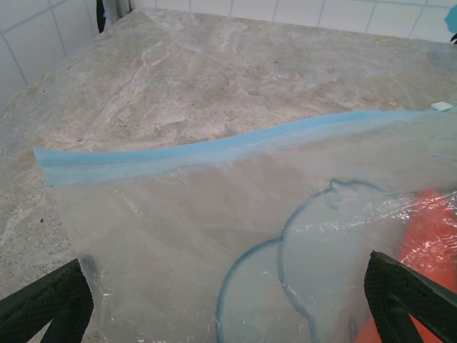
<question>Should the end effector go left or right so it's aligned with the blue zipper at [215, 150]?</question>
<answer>Left.</answer>
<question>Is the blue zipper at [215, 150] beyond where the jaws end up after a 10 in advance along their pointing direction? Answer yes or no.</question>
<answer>No.</answer>
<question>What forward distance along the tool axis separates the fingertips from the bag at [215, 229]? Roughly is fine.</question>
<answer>6 cm.</answer>
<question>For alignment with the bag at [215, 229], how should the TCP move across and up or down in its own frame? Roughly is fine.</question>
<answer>1 cm to the left; 3 cm down.</answer>
